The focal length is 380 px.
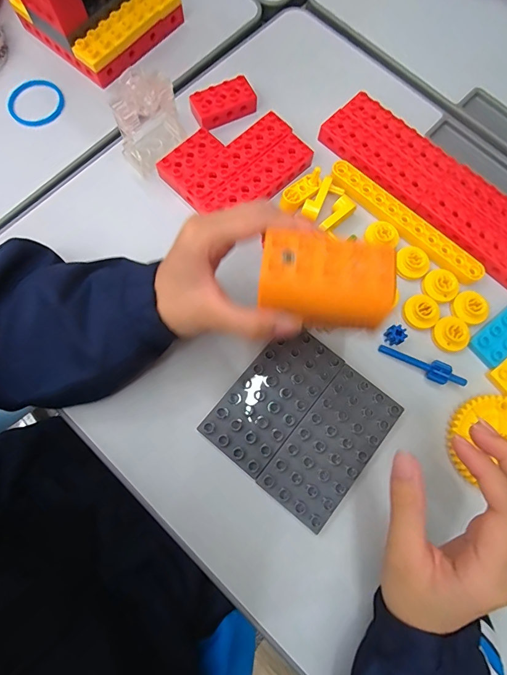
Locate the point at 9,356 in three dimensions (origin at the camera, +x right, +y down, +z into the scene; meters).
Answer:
(-0.182, 0.014, 0.282)

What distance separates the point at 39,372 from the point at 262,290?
184mm

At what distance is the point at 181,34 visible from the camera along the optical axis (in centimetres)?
42.7

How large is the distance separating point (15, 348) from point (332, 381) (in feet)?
0.823

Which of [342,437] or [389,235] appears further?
[389,235]

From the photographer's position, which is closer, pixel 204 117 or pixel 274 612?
pixel 274 612

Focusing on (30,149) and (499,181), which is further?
(30,149)

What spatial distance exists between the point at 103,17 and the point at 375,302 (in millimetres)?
416

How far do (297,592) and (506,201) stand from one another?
397 mm

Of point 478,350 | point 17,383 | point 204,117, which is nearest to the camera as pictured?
point 17,383

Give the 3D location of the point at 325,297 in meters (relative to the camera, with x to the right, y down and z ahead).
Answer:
(0.043, -0.024, 0.225)

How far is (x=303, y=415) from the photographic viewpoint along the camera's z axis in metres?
0.319

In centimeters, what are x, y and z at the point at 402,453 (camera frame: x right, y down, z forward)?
(9.2, 7.2, 23.3)

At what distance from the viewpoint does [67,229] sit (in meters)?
0.377

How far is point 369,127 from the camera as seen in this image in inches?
14.88

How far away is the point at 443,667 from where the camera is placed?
0.219 m

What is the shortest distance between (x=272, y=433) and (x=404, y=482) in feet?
0.380

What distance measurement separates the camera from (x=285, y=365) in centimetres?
32.8

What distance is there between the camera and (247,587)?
0.302 m

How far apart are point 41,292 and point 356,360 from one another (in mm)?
265

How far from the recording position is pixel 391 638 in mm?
238

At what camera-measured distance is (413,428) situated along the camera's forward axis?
33.0 cm

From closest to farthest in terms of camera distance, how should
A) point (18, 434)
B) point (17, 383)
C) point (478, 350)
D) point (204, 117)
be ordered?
point (17, 383)
point (478, 350)
point (204, 117)
point (18, 434)
